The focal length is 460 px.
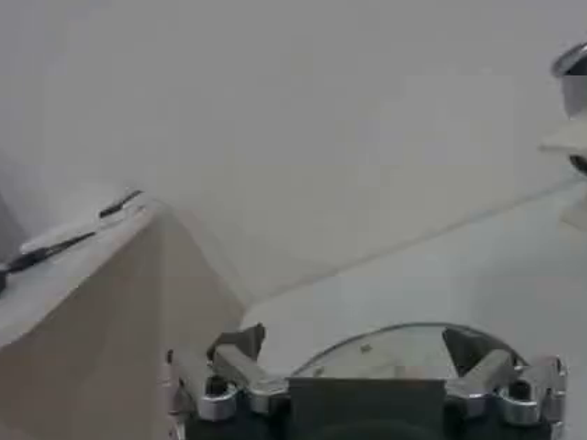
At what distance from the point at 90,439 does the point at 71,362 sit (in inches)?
6.39

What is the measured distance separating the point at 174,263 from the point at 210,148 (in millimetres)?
190

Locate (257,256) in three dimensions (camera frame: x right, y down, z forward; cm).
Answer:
(-5.2, 5.5, 71.1)

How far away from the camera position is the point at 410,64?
0.601 meters

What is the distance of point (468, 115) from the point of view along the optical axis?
616mm

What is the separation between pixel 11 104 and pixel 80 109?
9.3 centimetres

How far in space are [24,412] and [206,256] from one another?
0.453 metres

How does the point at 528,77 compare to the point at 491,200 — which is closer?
the point at 528,77

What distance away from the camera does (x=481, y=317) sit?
459 millimetres

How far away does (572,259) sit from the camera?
0.475m

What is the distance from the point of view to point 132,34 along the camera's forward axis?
2.032ft

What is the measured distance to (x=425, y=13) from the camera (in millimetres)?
579

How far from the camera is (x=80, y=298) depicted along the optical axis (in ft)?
2.470

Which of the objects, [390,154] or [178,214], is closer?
[390,154]

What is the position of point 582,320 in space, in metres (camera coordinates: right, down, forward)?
(0.261, 0.091, 0.393)

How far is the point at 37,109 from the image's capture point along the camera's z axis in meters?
0.662

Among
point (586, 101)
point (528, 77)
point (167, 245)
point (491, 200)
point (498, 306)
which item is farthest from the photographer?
point (167, 245)

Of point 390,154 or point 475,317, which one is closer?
point 475,317

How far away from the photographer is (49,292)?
438mm

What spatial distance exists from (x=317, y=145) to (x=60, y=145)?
362 millimetres

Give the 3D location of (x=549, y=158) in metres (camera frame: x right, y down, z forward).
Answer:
(0.363, -0.087, 0.622)

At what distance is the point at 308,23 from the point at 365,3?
0.077 meters

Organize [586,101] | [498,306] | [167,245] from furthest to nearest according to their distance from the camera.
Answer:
1. [167,245]
2. [498,306]
3. [586,101]
